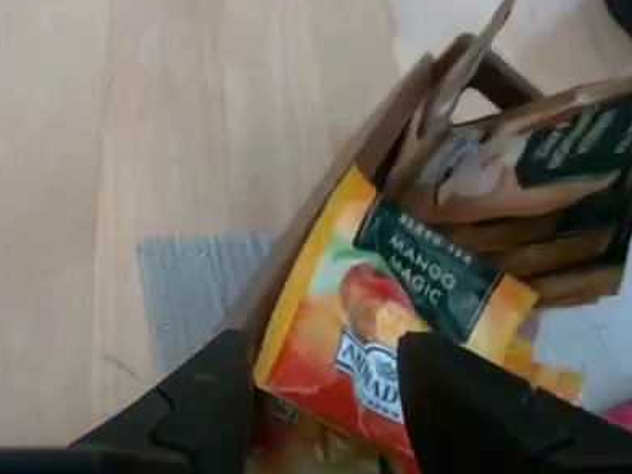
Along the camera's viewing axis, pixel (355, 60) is 256 millimeters out.
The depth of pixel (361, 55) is 260 millimeters.
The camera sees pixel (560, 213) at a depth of 144 millimeters.
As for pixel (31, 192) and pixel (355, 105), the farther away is pixel (355, 105).
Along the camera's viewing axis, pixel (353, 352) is 114 millimeters out.
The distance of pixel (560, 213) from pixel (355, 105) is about 122 millimeters.
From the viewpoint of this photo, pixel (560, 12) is 376 millimeters away.
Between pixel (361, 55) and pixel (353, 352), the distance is 185 millimeters.
